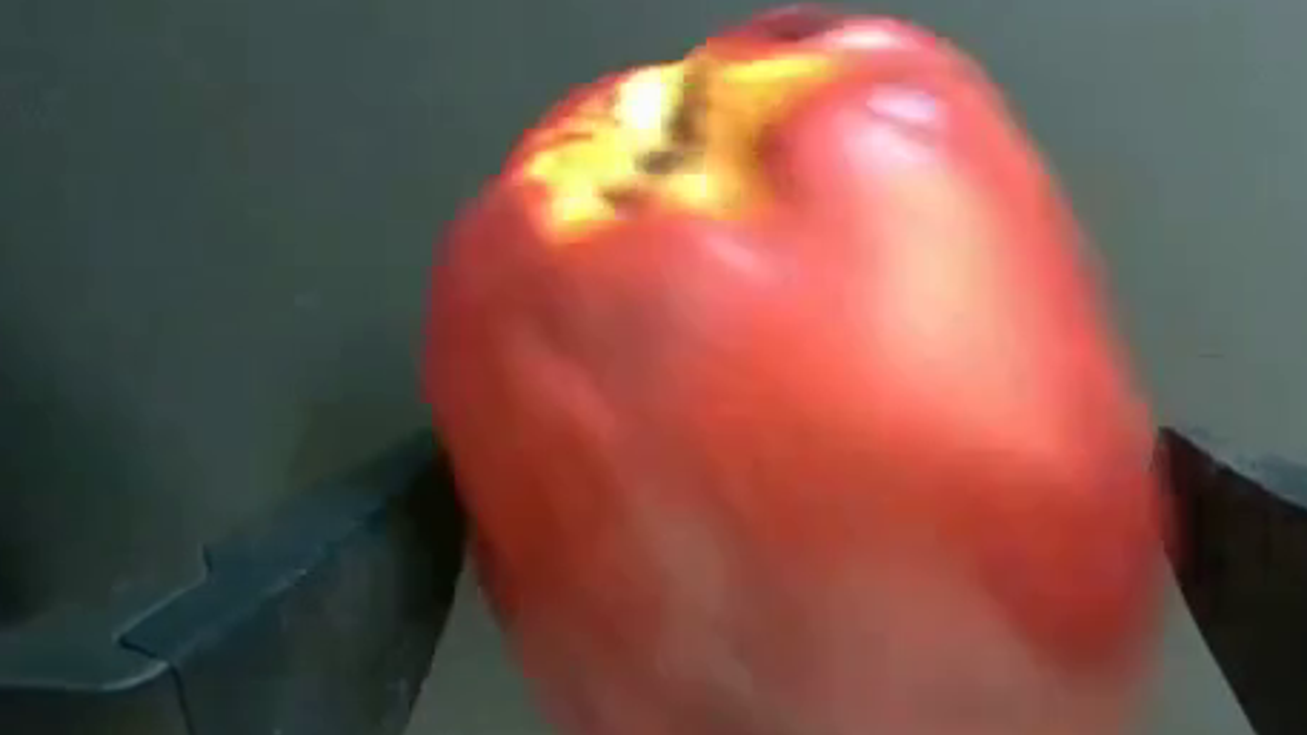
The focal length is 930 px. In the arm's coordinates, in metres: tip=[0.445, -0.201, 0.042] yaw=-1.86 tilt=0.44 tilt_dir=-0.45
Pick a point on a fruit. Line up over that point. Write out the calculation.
Fruit: at (782, 384)
Where the gripper would land: (843, 481)
Gap right in the image ≈ -0.011 m
Gap up in the image ≈ 0.011 m
Image right, in the arm's axes = (cos(yaw), sin(yaw)) = (cos(-1.86), sin(-1.86)) = (-0.285, -0.958)
Image up, in the arm's axes = (-sin(yaw), cos(yaw)) = (0.958, -0.285)
Move = gap right × image right + gap up × image up = -0.011 × (-0.285, -0.958) + 0.011 × (0.958, -0.285) = (0.014, 0.007) m
Target = tip + move = (0.445, -0.201) + (0.014, 0.007) = (0.459, -0.194) m
Length of the move = √(0.014² + 0.007²) = 0.016 m
Already lined up (within 0.02 m)? 0.016 < 0.02, so yes
